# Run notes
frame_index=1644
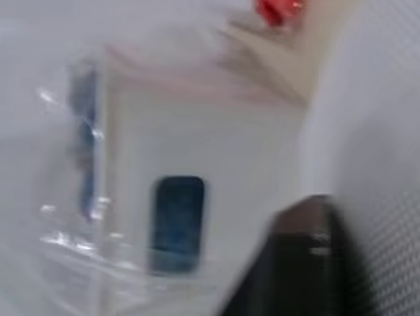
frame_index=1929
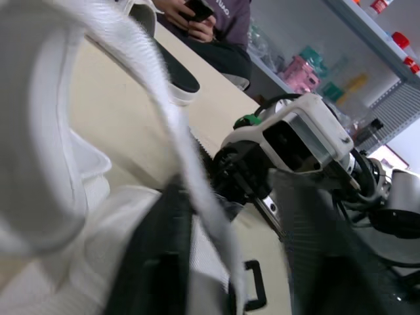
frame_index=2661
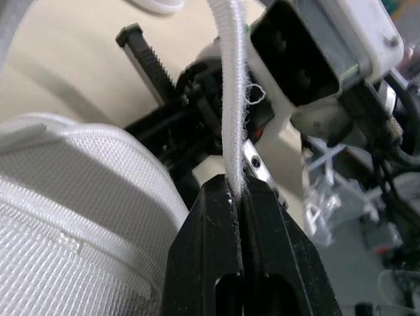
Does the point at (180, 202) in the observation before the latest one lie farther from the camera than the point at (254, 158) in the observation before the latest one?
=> no
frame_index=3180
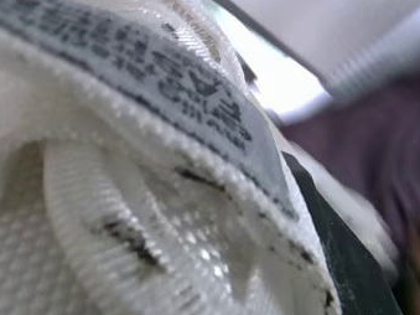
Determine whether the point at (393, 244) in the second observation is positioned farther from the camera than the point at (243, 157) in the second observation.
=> yes
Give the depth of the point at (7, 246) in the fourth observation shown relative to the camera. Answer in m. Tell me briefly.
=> Around 0.059 m.
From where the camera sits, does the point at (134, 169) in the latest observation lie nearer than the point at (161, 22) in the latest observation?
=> yes
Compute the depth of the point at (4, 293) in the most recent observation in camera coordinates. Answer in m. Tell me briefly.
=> Around 0.058 m.
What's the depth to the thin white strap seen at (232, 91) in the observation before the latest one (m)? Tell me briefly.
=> Approximately 0.078 m.
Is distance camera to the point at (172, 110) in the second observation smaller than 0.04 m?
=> no
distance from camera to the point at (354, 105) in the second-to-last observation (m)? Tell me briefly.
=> Roughly 0.128 m.
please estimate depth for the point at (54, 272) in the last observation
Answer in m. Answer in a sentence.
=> The point at (54, 272) in the last observation sits about 0.058 m away.
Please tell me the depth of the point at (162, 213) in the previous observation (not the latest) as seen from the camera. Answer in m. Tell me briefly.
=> Around 0.103 m.
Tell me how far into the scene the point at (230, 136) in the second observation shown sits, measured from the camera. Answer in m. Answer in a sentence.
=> The depth is 0.224 m.
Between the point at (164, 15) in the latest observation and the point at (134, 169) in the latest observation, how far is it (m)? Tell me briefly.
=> About 0.034 m apart.
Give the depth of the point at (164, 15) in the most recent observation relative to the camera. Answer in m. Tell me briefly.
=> Maybe 0.080 m.
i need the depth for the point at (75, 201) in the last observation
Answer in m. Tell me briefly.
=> Roughly 0.056 m.
